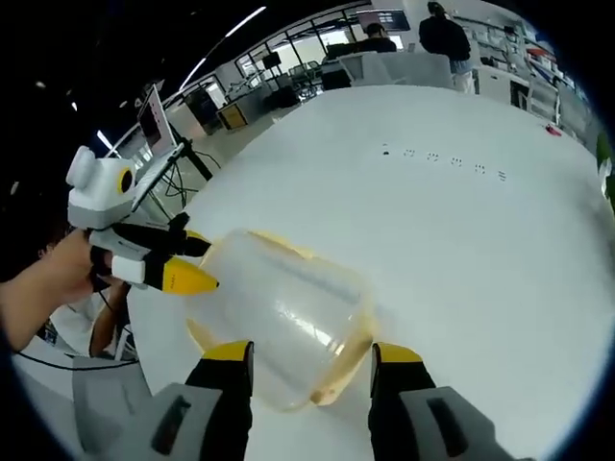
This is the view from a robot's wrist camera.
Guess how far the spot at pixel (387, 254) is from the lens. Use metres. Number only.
0.208
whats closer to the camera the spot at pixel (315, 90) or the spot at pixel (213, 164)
spot at pixel (213, 164)
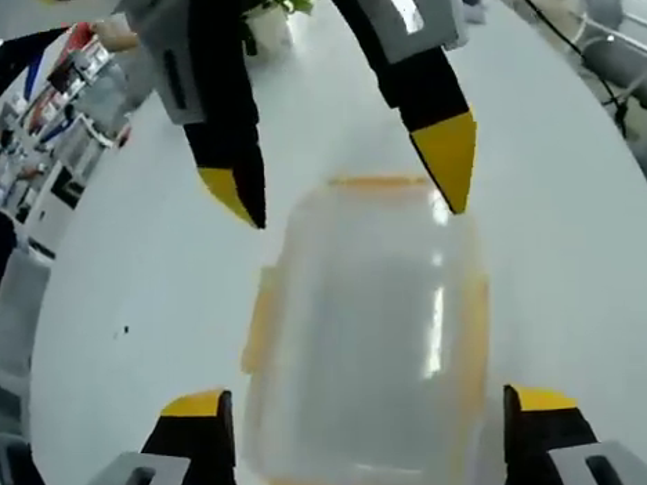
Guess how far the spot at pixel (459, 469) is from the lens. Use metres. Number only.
0.128
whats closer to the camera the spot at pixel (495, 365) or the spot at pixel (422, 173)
spot at pixel (495, 365)
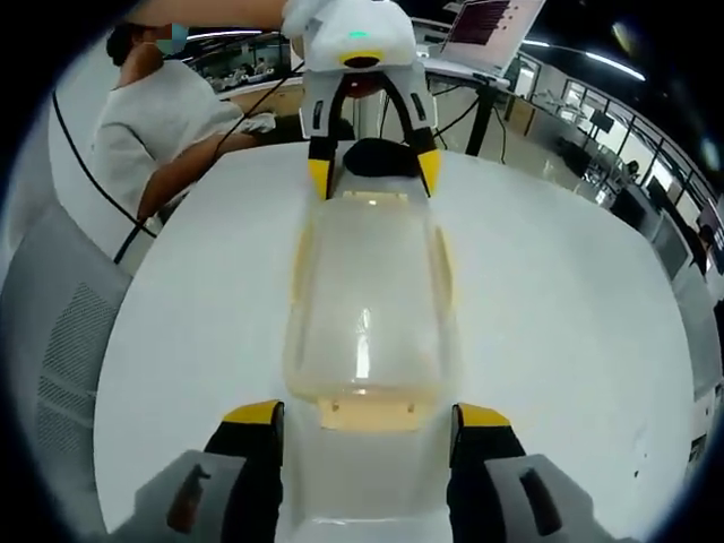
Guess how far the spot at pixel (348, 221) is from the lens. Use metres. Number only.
0.213
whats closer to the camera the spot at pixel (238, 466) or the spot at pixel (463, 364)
spot at pixel (238, 466)
